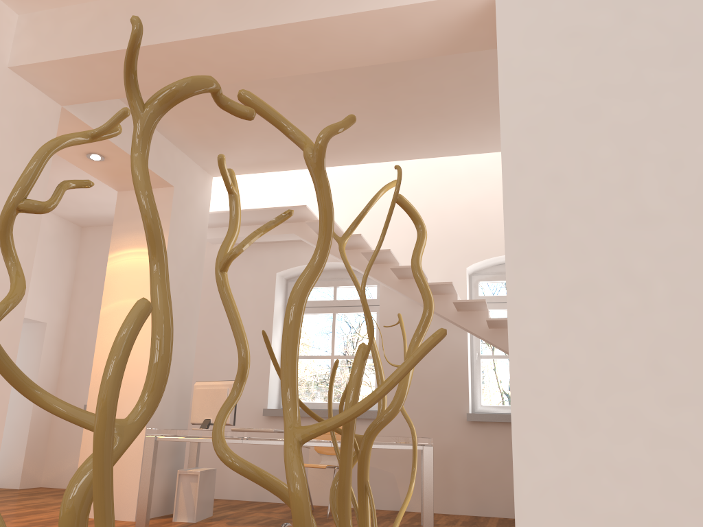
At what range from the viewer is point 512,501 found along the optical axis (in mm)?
6074

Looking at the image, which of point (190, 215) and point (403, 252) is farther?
point (403, 252)

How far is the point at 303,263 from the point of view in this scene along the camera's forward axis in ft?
24.2

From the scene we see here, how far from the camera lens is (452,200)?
279 inches

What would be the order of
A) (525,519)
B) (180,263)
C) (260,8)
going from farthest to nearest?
1. (180,263)
2. (260,8)
3. (525,519)

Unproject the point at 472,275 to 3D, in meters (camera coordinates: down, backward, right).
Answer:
(0.14, -7.15, 1.42)

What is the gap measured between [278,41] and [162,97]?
3343 millimetres

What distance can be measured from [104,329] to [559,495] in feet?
19.3

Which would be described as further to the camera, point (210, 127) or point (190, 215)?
point (190, 215)

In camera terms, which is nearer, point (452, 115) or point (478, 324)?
point (452, 115)

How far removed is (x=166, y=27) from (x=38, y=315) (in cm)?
524

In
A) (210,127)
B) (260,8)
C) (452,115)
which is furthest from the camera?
(210,127)

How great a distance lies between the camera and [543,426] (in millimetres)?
266

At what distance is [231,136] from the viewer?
18.6 ft

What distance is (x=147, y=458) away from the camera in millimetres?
4733

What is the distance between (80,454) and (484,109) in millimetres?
4579

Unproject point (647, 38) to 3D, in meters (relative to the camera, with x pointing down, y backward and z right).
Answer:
(-0.11, -0.30, 0.15)

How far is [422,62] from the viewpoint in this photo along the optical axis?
445 cm

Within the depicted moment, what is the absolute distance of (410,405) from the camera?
6593 mm

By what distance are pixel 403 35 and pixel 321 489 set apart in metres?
4.91

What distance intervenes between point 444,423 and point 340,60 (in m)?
4.12

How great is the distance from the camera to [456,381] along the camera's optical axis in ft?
21.4

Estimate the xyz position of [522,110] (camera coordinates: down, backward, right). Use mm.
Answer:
(-78, -309, 87)
